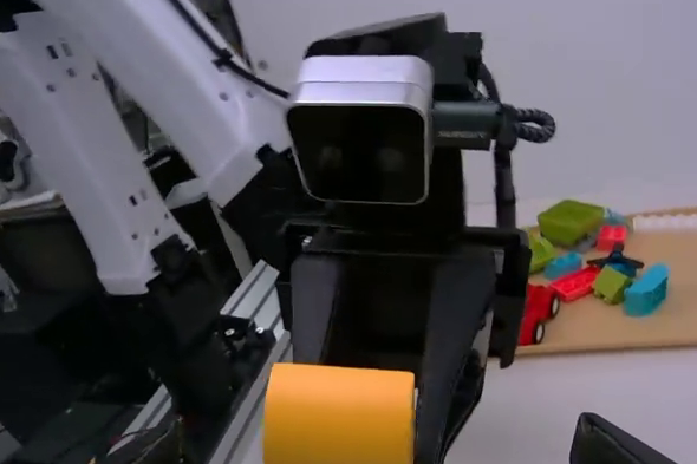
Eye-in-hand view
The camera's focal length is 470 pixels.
If the curved yellow block at pixel column 339, row 424 were nudged slightly to the left from the camera's view, would the curved yellow block at pixel column 339, row 424 and the car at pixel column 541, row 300 end up closer together or further apart?
further apart
In the camera image, which one lacks the other on its right side: the curved yellow block at pixel column 339, row 424 or the car?
the car
